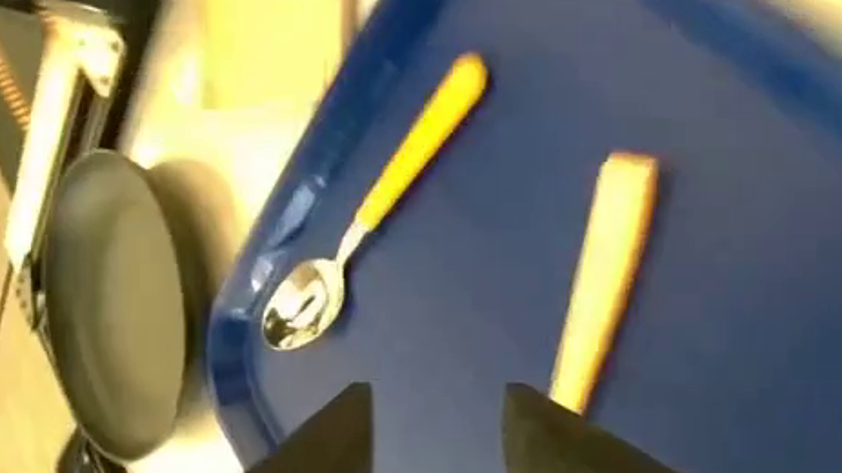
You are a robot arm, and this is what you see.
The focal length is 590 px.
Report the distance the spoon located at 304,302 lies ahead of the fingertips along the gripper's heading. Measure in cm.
18.5 centimeters more.
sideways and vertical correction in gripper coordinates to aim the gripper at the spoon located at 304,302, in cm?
It's 5.2 centimeters left and 4.5 centimeters down.
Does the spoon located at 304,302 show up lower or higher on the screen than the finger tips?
The spoon located at 304,302 is higher in the photo.
